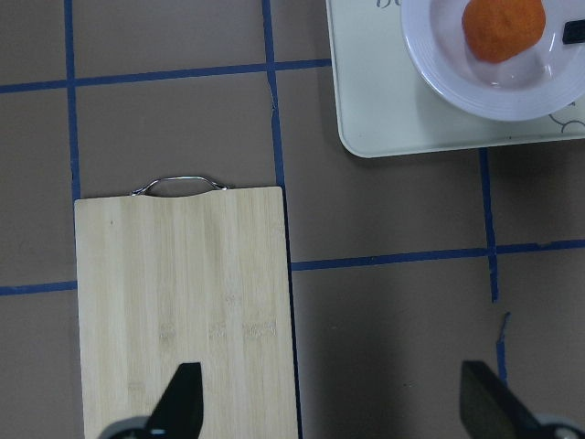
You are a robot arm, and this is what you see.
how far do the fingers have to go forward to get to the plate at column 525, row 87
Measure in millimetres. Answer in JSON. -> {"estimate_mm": 298}
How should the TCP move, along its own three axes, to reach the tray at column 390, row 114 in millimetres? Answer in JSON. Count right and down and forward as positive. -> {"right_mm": 98, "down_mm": -143, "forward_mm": 360}
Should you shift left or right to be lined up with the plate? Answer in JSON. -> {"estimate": "right"}
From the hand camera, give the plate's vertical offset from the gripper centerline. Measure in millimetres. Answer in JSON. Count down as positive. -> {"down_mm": -163}
